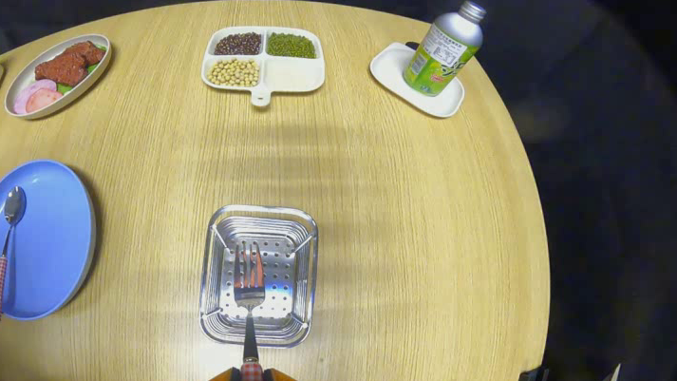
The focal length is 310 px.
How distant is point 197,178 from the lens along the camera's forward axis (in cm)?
30.8

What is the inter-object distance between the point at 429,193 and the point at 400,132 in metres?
0.09

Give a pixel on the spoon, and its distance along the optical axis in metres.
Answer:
(6, 250), 0.194 metres

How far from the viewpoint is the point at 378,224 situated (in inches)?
12.94

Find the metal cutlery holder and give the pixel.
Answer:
(302, 228)

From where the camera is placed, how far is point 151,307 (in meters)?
0.24

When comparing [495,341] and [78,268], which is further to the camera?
[495,341]

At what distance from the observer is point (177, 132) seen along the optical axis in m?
0.33

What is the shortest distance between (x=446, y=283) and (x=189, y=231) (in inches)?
11.19

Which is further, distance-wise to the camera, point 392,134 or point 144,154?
point 392,134

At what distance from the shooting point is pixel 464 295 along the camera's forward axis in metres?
0.32

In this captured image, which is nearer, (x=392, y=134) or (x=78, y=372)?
(x=78, y=372)

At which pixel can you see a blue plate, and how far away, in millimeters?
(55, 225), 240 millimeters

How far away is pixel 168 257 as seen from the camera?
26.5 cm

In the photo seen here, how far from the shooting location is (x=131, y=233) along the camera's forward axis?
0.27 meters

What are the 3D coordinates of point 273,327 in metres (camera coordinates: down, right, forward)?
(0.140, -0.053, 0.249)

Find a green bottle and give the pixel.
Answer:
(442, 50)

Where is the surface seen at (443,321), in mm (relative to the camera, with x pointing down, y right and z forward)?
(154, 126, 303)

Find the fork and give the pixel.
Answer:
(250,292)

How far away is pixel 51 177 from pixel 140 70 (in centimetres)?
22.1

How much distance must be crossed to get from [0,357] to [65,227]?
0.23m

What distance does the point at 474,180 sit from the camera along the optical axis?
386mm
